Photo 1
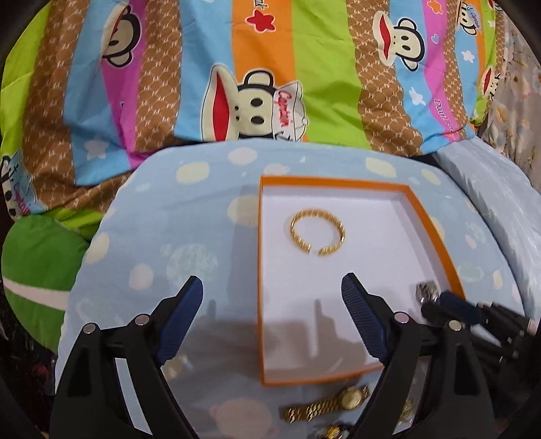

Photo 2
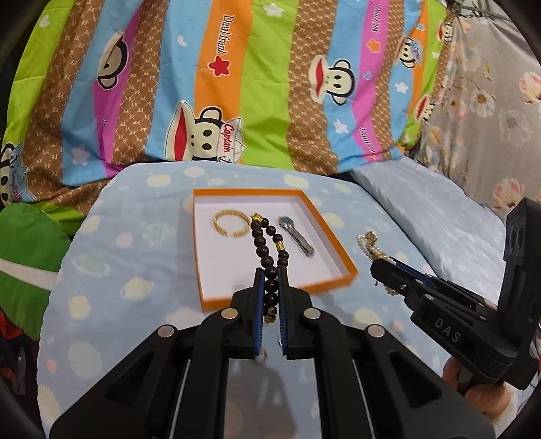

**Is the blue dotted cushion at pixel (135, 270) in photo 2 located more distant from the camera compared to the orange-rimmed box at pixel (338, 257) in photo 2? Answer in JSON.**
{"answer": false}

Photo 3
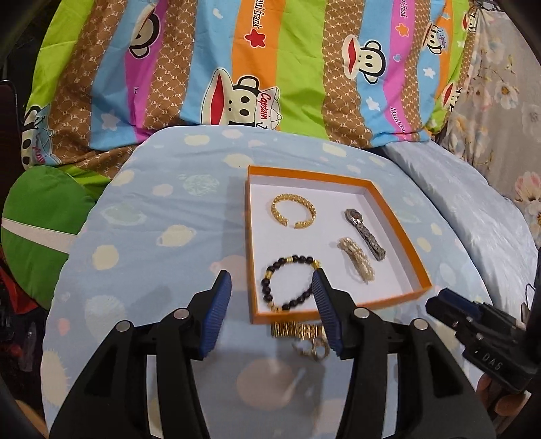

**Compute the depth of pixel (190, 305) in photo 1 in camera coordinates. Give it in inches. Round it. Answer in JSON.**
{"answer_in": 4}

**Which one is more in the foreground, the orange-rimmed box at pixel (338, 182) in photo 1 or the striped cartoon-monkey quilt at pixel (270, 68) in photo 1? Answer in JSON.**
{"answer": "orange-rimmed box"}

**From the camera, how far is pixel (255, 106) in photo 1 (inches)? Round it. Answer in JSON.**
{"answer_in": 14}

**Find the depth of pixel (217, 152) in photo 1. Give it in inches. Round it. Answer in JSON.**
{"answer_in": 13}

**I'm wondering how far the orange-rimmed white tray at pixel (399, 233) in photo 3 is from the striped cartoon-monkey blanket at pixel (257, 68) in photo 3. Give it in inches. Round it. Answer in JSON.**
{"answer_in": 20}

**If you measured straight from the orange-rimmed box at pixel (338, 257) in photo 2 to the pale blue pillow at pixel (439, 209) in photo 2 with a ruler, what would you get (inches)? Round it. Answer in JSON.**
{"answer_in": 21}

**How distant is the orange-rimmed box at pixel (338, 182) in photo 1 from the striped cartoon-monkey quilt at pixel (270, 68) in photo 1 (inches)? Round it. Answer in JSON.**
{"answer_in": 11}

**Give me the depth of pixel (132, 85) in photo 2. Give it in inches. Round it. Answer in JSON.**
{"answer_in": 16}

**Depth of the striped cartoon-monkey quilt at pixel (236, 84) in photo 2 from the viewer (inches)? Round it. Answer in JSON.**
{"answer_in": 19}

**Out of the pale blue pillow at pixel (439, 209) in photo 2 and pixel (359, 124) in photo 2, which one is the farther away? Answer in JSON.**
{"answer": "pixel (359, 124) in photo 2"}

